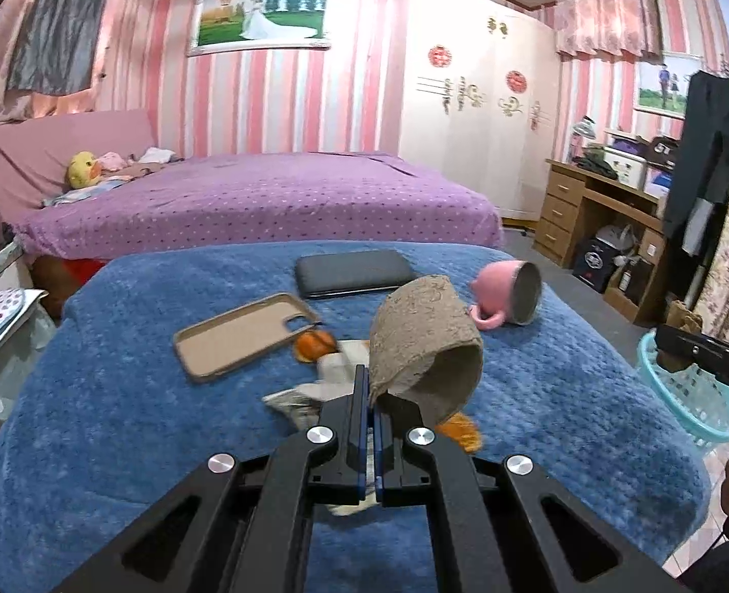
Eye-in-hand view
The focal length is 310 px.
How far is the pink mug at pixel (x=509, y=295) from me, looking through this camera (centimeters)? It's roughly 32.2 cm from the lens.
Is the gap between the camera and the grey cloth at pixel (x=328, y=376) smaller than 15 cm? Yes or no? No.
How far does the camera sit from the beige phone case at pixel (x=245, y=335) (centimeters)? Looks like 30.0 cm.
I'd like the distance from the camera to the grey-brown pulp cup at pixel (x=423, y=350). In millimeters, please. 96 mm, roughly.
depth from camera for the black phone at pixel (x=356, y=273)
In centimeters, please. It's roughly 40.4 cm from the lens.
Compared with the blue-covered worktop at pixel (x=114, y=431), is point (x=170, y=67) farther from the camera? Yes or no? Yes.
